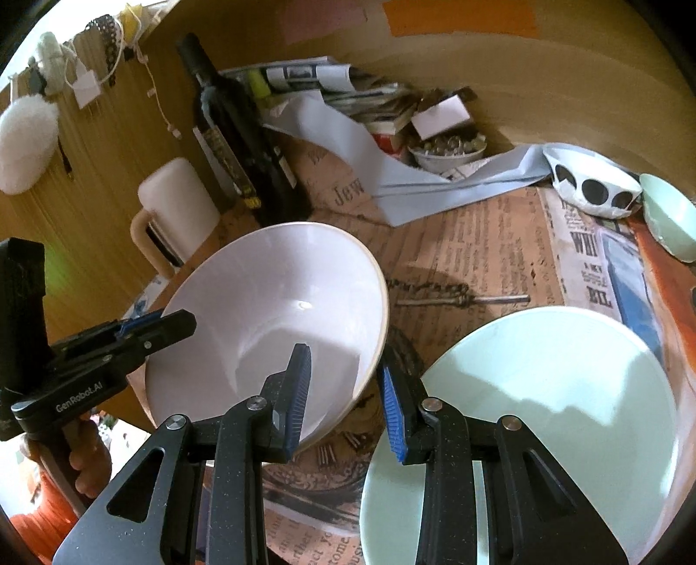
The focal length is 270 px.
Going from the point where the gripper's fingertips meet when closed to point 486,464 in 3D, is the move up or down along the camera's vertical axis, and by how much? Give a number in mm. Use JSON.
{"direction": "down", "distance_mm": 18}

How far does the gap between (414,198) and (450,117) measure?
0.12 m

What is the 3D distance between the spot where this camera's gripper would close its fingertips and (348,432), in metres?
0.05

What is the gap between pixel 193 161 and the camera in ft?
1.03

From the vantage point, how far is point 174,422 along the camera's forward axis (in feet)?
0.21

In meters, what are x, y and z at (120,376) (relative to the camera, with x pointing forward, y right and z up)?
(0.099, -0.114, -0.045)

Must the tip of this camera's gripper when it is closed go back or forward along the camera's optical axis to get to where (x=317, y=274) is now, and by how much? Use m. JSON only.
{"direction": "forward", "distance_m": 0.046}

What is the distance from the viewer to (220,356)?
0.588 feet

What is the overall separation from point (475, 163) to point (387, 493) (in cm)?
32.1

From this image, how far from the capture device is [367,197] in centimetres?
27.6

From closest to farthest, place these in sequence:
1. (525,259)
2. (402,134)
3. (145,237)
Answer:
(525,259), (145,237), (402,134)

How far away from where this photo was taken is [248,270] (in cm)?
19.1

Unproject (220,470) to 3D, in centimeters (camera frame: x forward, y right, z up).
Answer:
(5.0, -2.9, -4.4)

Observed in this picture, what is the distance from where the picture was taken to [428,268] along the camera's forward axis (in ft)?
0.71

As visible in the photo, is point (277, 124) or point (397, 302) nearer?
point (397, 302)

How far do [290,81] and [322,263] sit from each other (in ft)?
0.82

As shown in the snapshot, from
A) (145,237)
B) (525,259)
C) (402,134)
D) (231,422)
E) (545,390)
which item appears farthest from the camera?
(402,134)

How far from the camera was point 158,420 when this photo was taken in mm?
109

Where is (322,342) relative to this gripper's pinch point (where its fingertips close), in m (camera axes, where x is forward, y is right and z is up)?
(0.040, -0.013, 0.003)

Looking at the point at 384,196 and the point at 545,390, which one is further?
the point at 384,196

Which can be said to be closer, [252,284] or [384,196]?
[252,284]

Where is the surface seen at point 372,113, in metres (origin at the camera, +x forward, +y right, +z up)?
(0.262, 0.037, 0.203)

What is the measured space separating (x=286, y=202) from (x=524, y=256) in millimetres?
261

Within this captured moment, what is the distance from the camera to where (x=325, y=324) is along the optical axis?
175 millimetres

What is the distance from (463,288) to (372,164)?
0.19 metres

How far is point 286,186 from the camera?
296 mm

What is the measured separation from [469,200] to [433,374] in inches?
8.50
